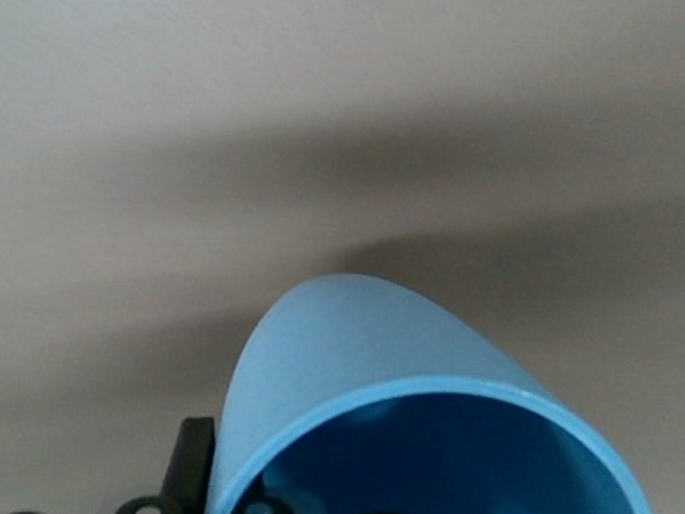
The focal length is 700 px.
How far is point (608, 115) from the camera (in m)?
0.275
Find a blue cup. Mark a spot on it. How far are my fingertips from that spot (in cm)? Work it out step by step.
Where the fingertips would meet: at (219, 460), depth ≈ 16.4 cm
Blue cup: at (433, 439), depth ≈ 20.8 cm
Forward = object depth - fingertip depth = 20.8 - 16.4 = 4.4 cm
Right of the fingertips ≈ 6.2 cm
Down from the fingertips ≈ 1.1 cm
Total distance = √(forward² + right² + down²) = √(4.4² + 6.2² + 1.1²) = 7.7 cm
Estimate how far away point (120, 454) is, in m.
0.302
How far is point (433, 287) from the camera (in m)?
0.287
